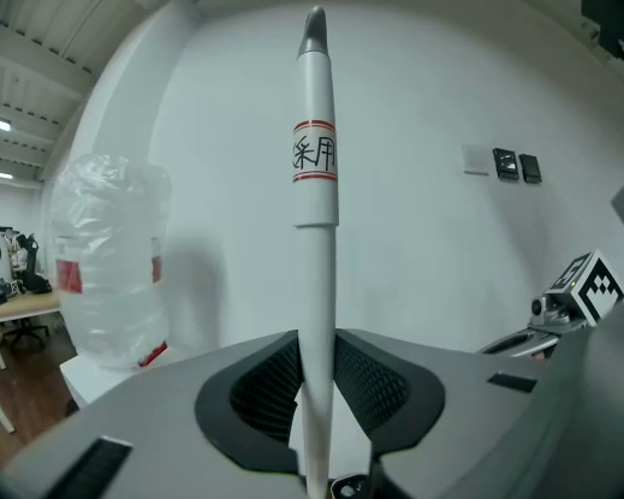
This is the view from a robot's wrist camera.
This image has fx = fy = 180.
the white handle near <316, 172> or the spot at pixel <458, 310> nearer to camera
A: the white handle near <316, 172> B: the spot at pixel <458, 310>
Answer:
A
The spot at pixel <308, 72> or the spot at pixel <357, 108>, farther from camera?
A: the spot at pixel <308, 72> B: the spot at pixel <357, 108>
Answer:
B
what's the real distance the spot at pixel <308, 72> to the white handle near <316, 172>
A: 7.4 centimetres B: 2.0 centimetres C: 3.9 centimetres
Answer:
A
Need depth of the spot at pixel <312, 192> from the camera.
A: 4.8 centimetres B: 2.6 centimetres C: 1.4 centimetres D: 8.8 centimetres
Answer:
D
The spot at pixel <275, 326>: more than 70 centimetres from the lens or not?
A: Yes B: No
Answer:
B
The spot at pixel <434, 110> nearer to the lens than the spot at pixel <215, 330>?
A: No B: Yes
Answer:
B
